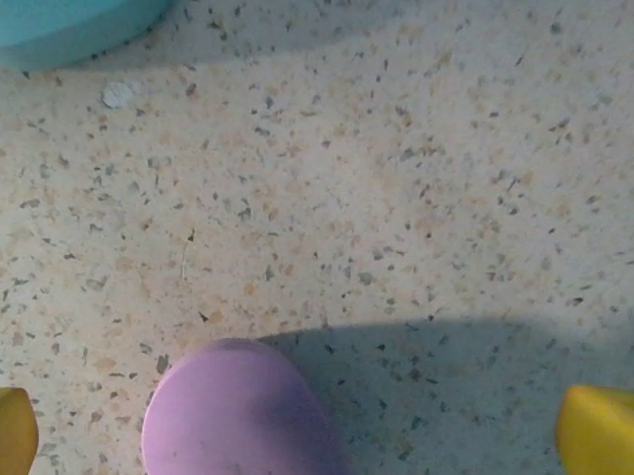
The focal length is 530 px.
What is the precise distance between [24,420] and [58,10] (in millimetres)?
86

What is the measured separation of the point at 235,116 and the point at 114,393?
3.14 inches

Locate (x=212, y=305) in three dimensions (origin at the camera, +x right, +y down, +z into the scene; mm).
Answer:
(-28, 18, 138)

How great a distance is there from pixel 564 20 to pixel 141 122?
12.3 cm

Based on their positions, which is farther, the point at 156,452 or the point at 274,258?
the point at 274,258

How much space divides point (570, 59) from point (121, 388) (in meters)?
0.153

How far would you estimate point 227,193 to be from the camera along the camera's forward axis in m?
0.139

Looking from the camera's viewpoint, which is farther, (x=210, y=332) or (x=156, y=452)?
(x=210, y=332)

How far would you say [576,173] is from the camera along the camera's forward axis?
5.95 inches

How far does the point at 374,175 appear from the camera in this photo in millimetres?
144

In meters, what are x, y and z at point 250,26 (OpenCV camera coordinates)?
(-0.018, -0.058, 0.141)

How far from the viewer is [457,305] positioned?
0.146 metres

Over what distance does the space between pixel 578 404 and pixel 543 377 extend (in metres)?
0.061

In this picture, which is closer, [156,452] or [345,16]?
[156,452]

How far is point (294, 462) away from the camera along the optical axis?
0.113m

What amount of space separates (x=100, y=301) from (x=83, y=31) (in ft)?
0.220

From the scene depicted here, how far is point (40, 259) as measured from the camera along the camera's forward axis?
13.3 centimetres

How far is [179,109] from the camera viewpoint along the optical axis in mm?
138

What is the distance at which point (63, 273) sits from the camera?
13.4 centimetres

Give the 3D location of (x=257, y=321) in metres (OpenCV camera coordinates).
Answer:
(-0.016, 0.022, 0.140)

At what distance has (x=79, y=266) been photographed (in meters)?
0.134
